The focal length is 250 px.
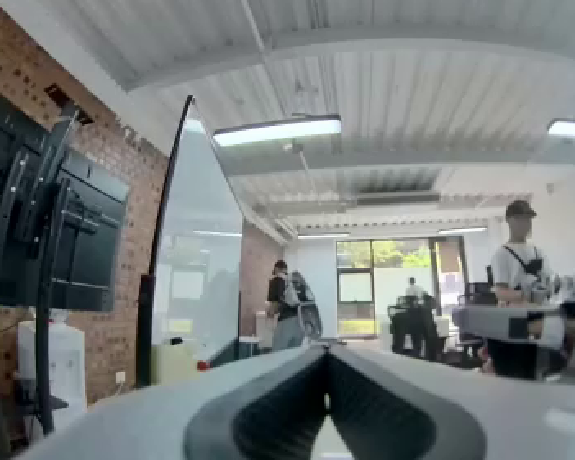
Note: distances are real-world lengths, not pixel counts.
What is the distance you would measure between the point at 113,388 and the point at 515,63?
13.085 ft

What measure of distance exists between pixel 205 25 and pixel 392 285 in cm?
394.1

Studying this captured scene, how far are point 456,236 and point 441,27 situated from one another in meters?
3.405

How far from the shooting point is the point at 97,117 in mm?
1455

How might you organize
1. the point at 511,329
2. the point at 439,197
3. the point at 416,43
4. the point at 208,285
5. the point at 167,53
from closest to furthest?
1. the point at 511,329
2. the point at 208,285
3. the point at 416,43
4. the point at 167,53
5. the point at 439,197

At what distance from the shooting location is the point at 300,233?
396.9 centimetres

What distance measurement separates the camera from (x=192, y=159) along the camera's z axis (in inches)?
29.02

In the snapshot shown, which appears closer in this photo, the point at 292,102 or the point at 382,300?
the point at 292,102

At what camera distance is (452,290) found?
3476 millimetres

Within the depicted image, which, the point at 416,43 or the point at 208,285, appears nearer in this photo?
the point at 208,285

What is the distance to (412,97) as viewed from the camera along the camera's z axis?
180.8 centimetres

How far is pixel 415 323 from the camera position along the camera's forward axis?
2234 mm

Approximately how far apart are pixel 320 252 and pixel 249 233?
1.173m

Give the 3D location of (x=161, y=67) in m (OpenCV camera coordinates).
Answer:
(-1.009, -1.264, 1.640)

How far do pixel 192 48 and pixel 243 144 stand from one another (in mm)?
1222

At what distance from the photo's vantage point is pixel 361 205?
340.5 centimetres

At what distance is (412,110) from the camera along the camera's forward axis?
195.2cm

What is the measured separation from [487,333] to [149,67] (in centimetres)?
238.0

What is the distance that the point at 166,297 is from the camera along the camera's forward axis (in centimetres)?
58.1

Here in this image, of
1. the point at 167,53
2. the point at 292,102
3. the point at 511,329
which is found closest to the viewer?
the point at 511,329

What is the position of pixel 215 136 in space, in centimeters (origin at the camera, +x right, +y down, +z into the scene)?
(-60.6, -77.4, 195.8)

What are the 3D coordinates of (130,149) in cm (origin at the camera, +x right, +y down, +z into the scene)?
(-130.7, -65.6, 182.9)

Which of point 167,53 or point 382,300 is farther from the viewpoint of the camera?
point 382,300
